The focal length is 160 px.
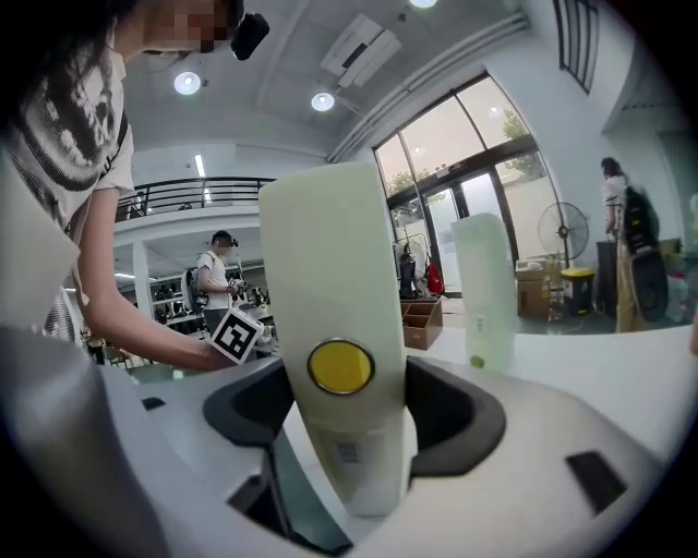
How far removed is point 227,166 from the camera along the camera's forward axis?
10.194 ft

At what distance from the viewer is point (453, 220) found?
115.82 inches

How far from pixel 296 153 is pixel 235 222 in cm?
293.2

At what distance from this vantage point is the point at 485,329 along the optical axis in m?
0.201

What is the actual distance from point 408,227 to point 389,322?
4172mm

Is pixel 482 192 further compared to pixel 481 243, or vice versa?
pixel 482 192

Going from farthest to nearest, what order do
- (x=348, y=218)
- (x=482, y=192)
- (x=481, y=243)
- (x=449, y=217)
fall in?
(x=449, y=217) → (x=482, y=192) → (x=481, y=243) → (x=348, y=218)

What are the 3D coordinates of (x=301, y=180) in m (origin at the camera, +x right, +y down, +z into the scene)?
(-0.024, -0.048, 0.075)

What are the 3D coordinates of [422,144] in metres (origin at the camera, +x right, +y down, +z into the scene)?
(1.728, -3.019, 3.022)

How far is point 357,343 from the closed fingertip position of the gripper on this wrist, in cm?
3.8

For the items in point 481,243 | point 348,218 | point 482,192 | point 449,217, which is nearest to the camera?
point 348,218

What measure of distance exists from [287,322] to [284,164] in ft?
17.321

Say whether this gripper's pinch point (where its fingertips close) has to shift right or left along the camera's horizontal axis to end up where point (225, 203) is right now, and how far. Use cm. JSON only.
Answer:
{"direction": "left", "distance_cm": 286.1}

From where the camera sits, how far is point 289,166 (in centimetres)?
402.6

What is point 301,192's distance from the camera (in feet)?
0.248

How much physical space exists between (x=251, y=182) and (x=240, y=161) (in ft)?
2.521

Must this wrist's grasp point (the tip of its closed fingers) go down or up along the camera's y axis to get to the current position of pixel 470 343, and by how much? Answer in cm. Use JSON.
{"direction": "down", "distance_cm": 6.4}

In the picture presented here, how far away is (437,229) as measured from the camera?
10.647 ft

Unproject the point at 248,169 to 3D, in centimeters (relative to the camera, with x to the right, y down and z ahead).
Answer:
(-257.1, -270.4, 341.4)

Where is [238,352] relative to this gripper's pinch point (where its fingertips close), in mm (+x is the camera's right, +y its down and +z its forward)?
(-170, 73, 114)

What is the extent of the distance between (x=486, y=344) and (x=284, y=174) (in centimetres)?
507.0

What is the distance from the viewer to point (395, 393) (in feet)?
0.250

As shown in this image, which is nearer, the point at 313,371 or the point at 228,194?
the point at 313,371

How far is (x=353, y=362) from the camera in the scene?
0.076 metres

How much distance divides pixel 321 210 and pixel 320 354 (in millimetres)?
71

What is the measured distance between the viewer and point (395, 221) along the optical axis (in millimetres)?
4093

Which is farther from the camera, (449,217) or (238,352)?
(449,217)
